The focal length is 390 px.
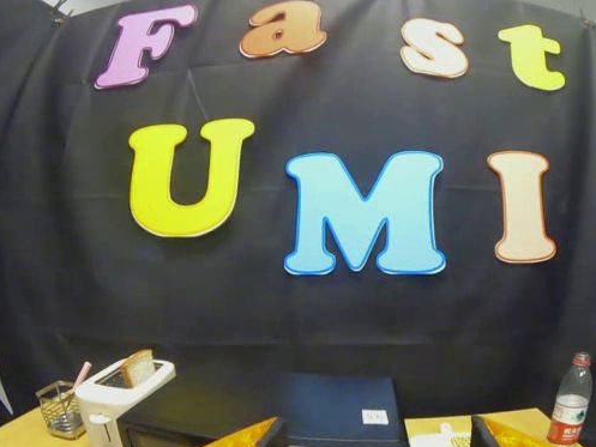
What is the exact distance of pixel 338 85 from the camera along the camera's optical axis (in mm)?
950

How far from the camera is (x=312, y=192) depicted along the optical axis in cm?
90.0

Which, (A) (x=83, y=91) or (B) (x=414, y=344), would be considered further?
(A) (x=83, y=91)

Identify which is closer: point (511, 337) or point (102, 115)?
point (511, 337)

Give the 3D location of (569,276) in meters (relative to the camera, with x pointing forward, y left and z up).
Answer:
(0.792, -0.659, -0.134)

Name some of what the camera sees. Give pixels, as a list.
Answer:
- small wire-mesh holder (60,410)
- white pop-up toaster (120,405)
- plastic water bottle (570,400)

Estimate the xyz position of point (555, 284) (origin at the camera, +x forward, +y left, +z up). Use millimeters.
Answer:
(808, -630, -160)

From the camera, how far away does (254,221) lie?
90.6 centimetres

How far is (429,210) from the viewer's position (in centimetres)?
86.4

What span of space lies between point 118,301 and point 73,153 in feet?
1.65

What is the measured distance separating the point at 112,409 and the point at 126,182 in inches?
26.16

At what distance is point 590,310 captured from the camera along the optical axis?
0.73 metres

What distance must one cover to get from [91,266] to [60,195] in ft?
0.87

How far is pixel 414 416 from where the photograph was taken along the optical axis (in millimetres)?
780

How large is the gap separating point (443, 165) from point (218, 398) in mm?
747

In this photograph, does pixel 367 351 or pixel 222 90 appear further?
pixel 222 90

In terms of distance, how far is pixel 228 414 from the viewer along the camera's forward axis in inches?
15.88

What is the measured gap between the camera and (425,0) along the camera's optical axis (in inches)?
38.07
